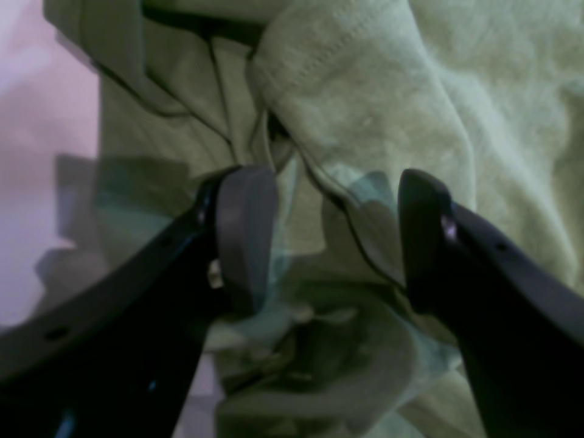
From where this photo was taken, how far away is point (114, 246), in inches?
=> 5.1 inches.
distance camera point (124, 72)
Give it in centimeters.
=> 11.3 centimeters.
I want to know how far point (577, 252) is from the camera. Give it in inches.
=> 5.5 inches.
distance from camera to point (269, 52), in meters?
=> 0.102 meters.
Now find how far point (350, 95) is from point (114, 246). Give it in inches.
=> 3.9 inches.
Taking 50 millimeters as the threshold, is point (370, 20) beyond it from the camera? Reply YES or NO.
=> YES.
